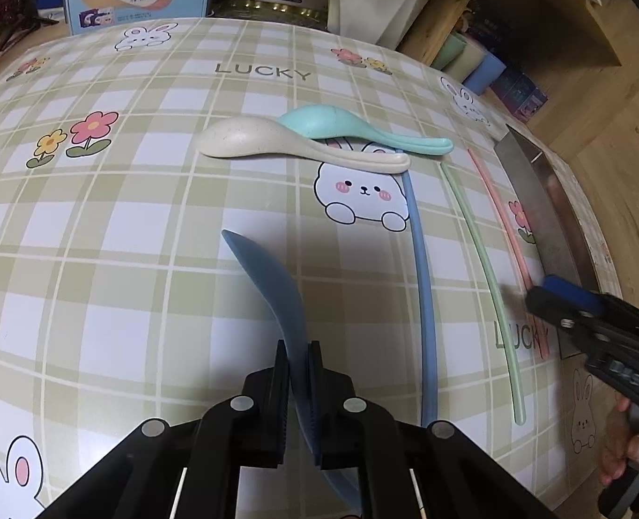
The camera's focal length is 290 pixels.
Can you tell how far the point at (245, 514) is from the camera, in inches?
~3.5 inches.
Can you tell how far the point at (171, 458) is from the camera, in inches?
~2.2 inches.
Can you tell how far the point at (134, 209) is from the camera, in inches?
~5.3 inches.
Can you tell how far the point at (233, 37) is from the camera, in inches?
~10.2 inches.
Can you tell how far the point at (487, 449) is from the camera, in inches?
~5.4 inches.
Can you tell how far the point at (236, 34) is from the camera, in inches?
~10.4 inches.
